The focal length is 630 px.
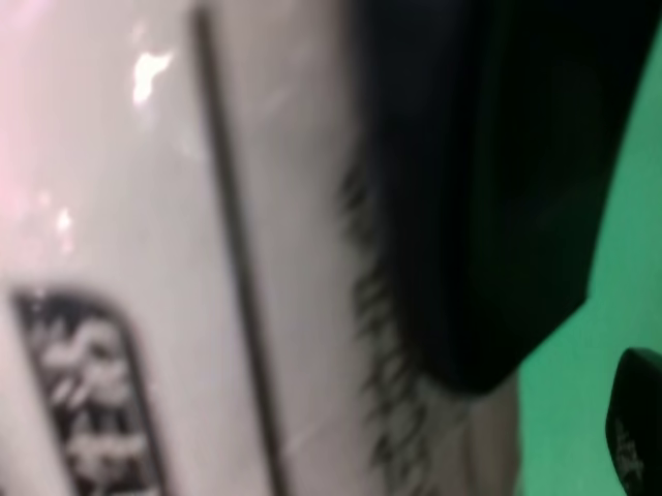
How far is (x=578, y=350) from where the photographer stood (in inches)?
13.90

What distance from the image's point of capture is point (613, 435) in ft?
0.370

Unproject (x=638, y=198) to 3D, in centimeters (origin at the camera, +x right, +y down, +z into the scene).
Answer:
(18.0, -3.2, 37.8)

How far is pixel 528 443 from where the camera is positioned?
0.342 m

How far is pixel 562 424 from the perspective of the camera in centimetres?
33.8

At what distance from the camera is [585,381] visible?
13.51 inches

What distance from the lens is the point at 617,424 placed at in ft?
0.363

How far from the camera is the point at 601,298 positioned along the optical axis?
14.27 inches

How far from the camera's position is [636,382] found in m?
0.108

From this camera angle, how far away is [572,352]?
0.354 metres
